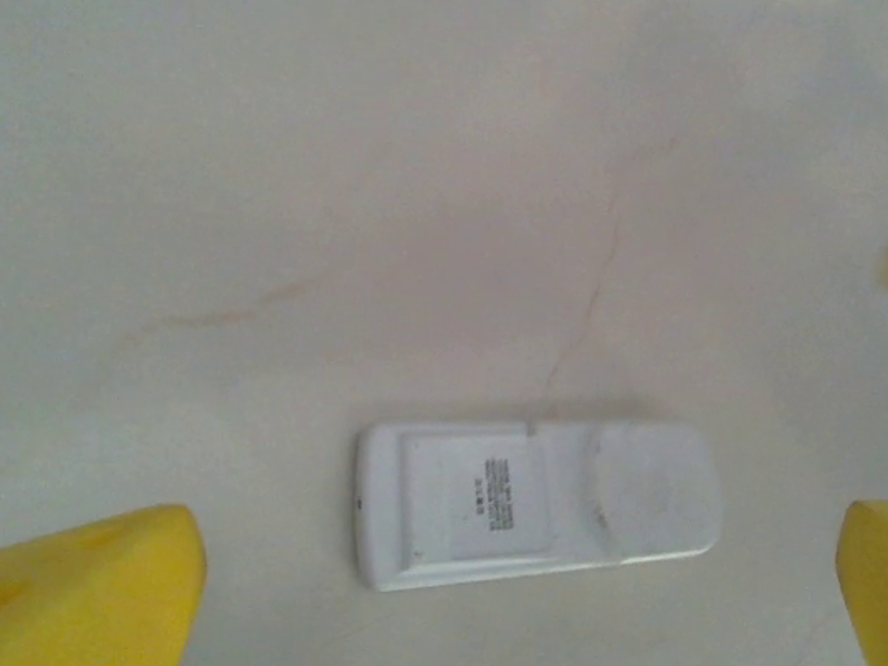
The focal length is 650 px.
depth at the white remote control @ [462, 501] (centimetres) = 22.2
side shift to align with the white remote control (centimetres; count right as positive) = -1.8
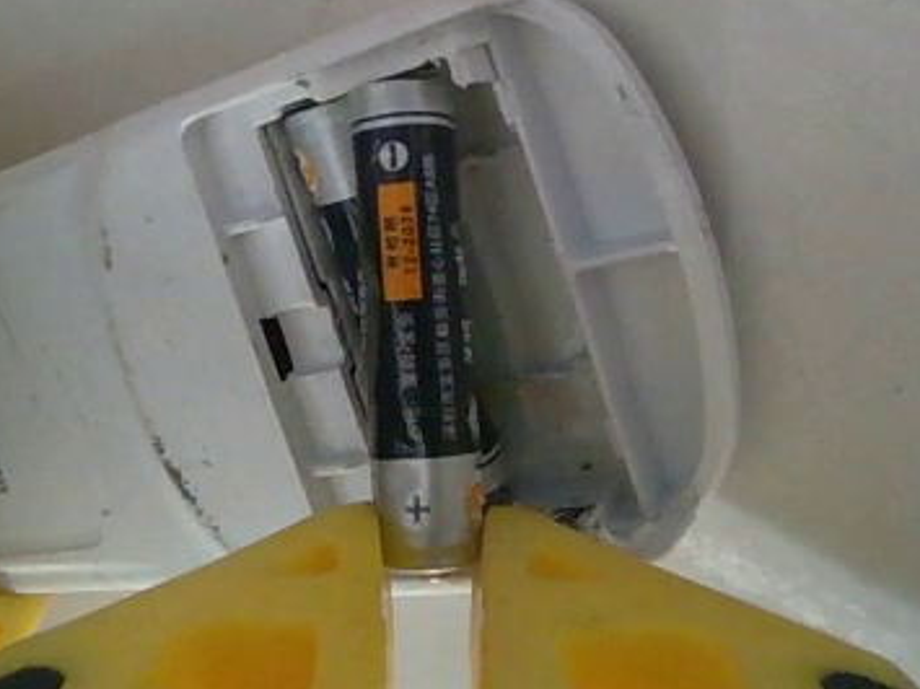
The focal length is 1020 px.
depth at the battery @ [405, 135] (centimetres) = 9.5
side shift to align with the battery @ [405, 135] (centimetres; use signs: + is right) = -0.3
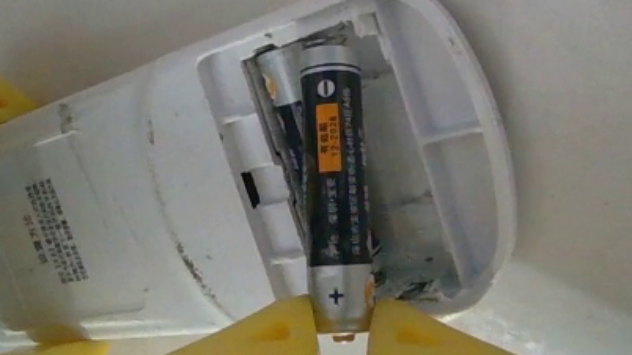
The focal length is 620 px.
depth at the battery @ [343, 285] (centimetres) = 9.2
